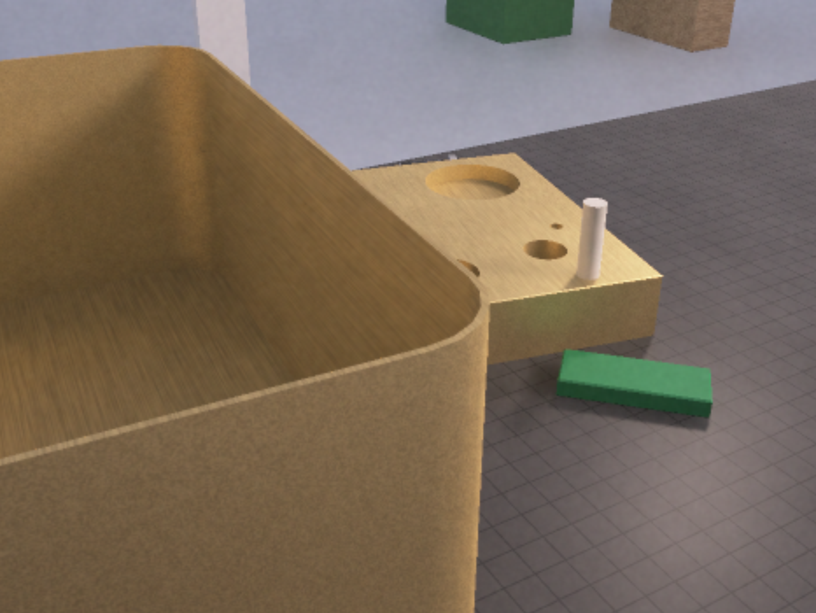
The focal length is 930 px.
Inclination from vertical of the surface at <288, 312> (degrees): 0 degrees
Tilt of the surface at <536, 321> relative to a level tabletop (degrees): 90 degrees
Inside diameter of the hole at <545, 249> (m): 0.02 meters
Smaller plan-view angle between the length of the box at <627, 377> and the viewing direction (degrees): 76 degrees
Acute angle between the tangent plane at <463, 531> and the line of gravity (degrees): 0 degrees
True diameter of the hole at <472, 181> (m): 0.05 meters
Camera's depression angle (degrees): 30 degrees
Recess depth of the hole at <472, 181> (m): 0.01 meters
